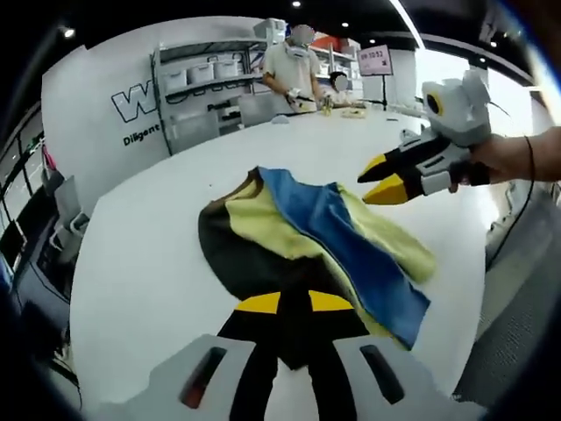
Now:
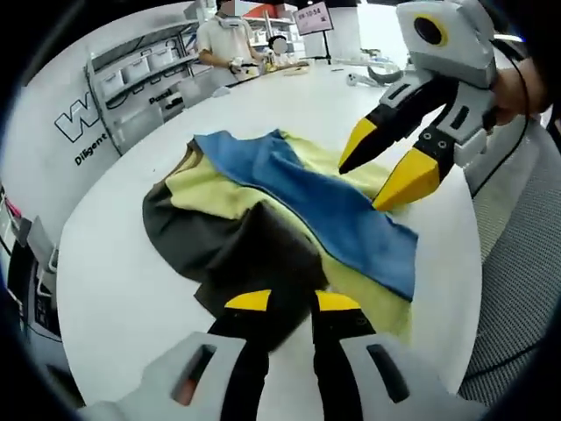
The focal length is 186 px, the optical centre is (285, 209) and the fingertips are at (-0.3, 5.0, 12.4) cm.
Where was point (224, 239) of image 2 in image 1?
[280, 276]
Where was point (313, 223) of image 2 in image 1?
[355, 280]
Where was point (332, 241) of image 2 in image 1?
[366, 297]
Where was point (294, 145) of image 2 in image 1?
[348, 201]
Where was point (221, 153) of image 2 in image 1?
[281, 192]
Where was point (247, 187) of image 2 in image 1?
[305, 236]
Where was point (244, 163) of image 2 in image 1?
[302, 209]
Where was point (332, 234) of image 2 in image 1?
[367, 291]
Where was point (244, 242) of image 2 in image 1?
[300, 285]
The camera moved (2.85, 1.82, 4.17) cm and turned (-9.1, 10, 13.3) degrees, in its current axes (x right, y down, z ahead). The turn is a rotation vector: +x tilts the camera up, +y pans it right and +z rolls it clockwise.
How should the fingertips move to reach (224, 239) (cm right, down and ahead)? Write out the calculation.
Same point in image 1: (280, 276)
Lens distortion: too large to triangulate
Depth by eye ≈ 18.1 cm
Right of the camera ≈ -6.1 cm
Down from the camera ≈ 3.0 cm
From the fingertips = (right, down, depth) - fingertips = (-6.1, 3.0, 18.1) - (-0.3, 5.0, 12.4) = (-5.8, -2.0, 5.7) cm
Between the fingers? no
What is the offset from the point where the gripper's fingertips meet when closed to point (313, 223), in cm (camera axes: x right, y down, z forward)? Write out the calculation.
Same point in image 1: (355, 280)
Lens distortion: too large to triangulate
Depth by eye ≈ 15.7 cm
Right of the camera = (x - centre x) × depth / focal length = (313 - 285) × 15.7 / 186 = 2.4 cm
Down from the camera = (y - centre y) × depth / focal length = (223 - 209) × 15.7 / 186 = 1.2 cm
From the fingertips = (right, down, depth) - fingertips = (2.4, 1.2, 15.7) - (-0.3, 5.0, 12.4) = (2.7, -3.8, 3.3) cm
Between the fingers? no
